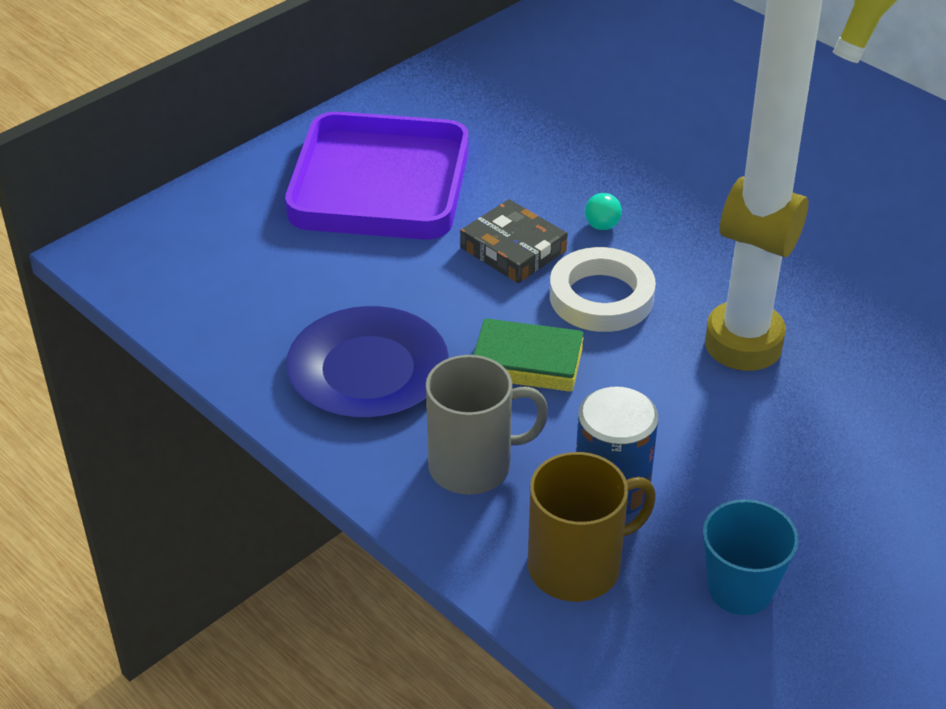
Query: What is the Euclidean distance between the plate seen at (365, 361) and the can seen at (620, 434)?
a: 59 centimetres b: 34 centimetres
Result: b
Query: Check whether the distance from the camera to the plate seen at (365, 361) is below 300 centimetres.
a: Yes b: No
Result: a
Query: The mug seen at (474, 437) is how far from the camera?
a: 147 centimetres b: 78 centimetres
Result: a
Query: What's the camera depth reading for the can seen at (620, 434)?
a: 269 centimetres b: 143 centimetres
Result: b
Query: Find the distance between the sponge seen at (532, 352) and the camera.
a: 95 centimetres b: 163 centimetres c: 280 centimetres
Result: b
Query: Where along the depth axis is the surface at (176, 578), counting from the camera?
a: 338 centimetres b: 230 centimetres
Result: b
